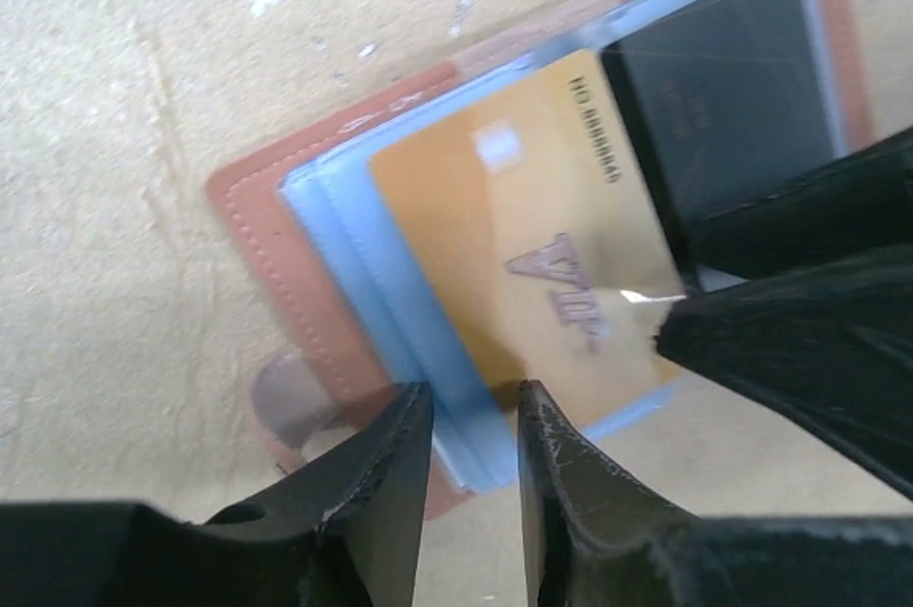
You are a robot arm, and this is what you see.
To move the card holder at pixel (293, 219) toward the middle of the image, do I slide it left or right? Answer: right
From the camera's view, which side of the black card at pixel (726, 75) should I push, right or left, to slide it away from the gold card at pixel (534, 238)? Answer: left
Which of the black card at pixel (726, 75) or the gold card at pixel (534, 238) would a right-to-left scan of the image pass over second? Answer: the gold card
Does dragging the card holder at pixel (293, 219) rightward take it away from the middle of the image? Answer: no
